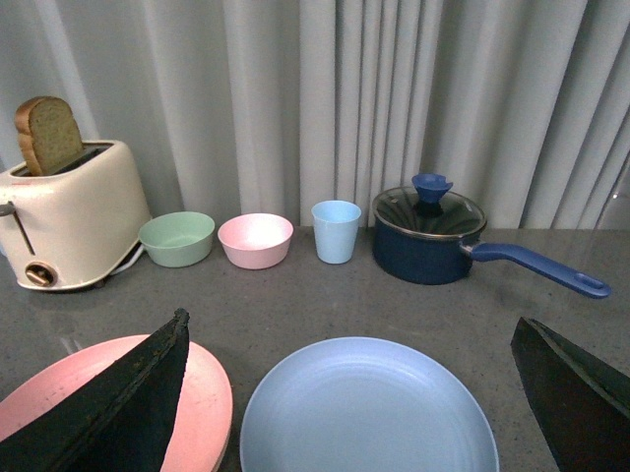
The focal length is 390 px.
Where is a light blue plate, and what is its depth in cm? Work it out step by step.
Position in the image: (369, 414)
Opposite edges: (248, 404), (477, 404)
Size in pixels = 477 − 248 = 229 px
Real size ≈ 21.3 cm
Distance = focal length × real size / size in pixels = 390 × 21.3 / 229 = 36.3 cm
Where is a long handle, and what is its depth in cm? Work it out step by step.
Position in the image: (536, 268)
Opposite edges: (467, 244), (609, 289)
Size in pixels = √((609 − 467)² + (289 − 244)²) = 149 px
Real size ≈ 17.2 cm
Distance = focal length × real size / size in pixels = 390 × 17.2 / 149 = 45.0 cm
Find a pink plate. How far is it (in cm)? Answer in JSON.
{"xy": [205, 394], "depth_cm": 38.2}
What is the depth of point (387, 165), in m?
0.67
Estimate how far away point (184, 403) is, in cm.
38.1
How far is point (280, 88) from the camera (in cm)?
61.1
